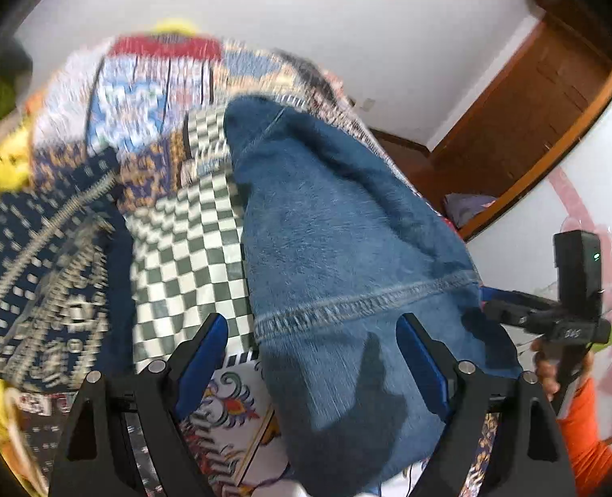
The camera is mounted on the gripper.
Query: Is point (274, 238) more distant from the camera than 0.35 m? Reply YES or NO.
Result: NO.
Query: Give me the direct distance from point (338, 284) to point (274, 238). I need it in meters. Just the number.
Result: 0.05
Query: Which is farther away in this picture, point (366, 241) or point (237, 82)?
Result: point (237, 82)
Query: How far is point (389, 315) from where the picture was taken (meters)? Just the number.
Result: 0.15
